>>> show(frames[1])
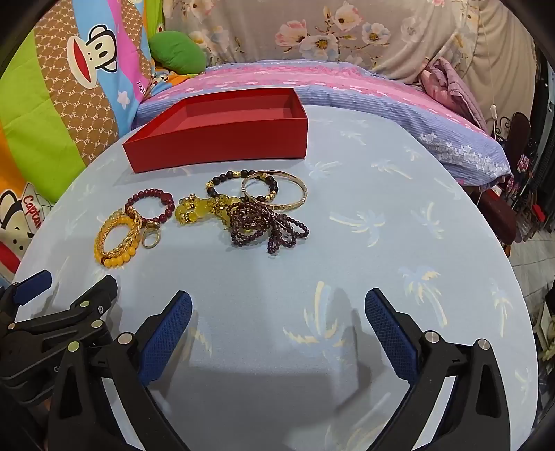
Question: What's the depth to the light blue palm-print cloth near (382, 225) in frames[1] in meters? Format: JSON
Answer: {"value_m": 0.174}

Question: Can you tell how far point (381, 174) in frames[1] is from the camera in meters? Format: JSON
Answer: {"value_m": 0.227}

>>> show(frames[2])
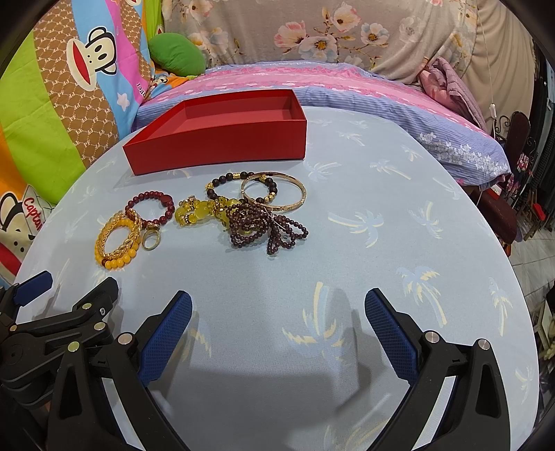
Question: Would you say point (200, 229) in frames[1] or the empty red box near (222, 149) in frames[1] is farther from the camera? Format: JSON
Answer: {"value": "empty red box near (222, 149) in frames[1]"}

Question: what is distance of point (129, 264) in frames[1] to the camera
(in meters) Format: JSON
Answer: {"value_m": 0.152}

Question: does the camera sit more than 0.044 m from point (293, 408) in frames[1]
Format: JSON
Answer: {"value": true}

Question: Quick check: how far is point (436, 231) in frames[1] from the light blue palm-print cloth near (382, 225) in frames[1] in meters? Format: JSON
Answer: {"value_m": 0.063}

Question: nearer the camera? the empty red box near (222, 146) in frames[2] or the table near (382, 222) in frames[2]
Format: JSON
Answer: {"value": "table"}

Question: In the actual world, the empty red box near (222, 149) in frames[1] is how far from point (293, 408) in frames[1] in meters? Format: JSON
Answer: {"value_m": 0.253}

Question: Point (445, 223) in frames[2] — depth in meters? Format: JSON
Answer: {"value_m": 0.175}

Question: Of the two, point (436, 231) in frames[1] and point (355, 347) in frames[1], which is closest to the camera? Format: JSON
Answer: {"value": "point (355, 347) in frames[1]"}

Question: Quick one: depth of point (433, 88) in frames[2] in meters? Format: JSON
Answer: {"value_m": 0.707}

